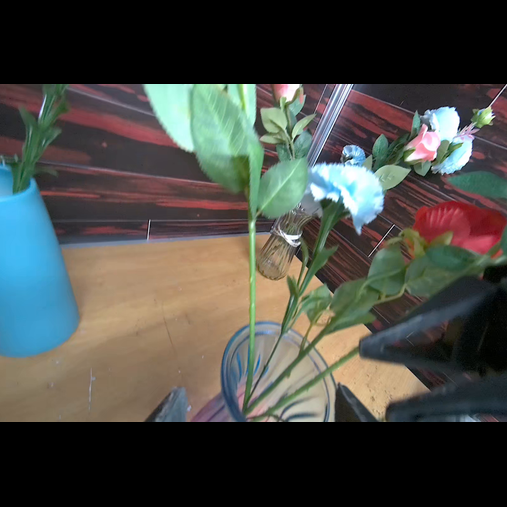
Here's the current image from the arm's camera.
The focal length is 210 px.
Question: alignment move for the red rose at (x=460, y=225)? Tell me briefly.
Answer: 17.3 cm right and 4.3 cm up, roughly.

